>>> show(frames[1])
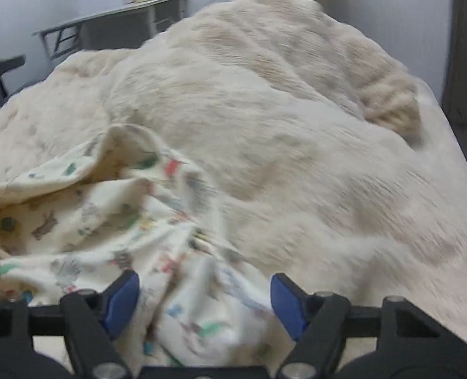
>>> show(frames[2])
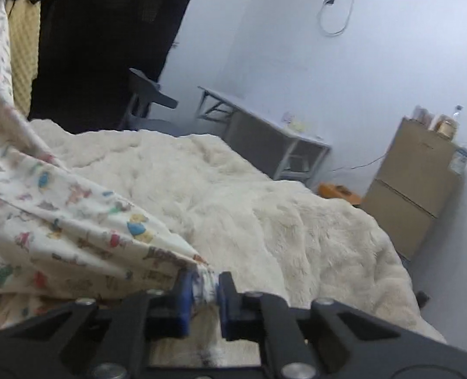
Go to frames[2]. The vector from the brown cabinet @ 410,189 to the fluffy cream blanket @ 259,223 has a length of 110 cm.
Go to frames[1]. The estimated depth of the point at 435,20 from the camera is 123 cm.
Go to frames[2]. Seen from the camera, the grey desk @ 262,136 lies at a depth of 228 cm.
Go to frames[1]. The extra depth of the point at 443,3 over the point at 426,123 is 50 cm.
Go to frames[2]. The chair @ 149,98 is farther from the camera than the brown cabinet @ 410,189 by 36 cm.
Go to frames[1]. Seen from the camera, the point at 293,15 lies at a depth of 49 cm.
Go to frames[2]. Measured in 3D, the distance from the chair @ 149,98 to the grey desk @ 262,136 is 91 cm.
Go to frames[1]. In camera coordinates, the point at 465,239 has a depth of 23 cm.
